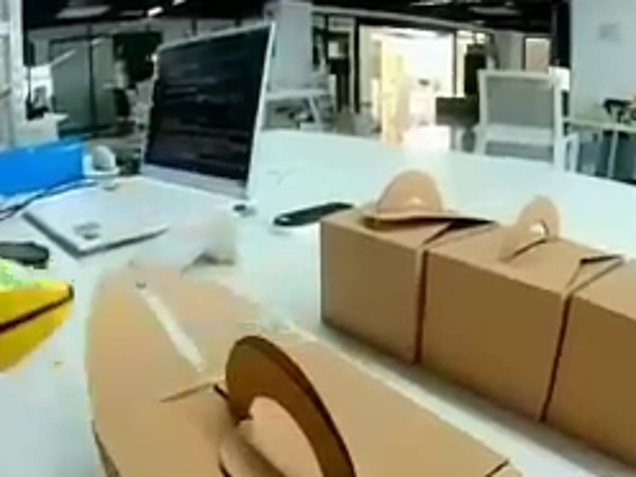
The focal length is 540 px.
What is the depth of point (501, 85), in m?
2.523
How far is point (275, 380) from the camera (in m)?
0.141
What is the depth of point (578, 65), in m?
4.327
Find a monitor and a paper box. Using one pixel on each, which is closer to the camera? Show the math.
Monitor: at (211, 75), depth ≈ 76.6 cm
Paper box: at (378, 242), depth ≈ 35.1 cm
Depths: 35.1 < 76.6
Closer to the camera: paper box
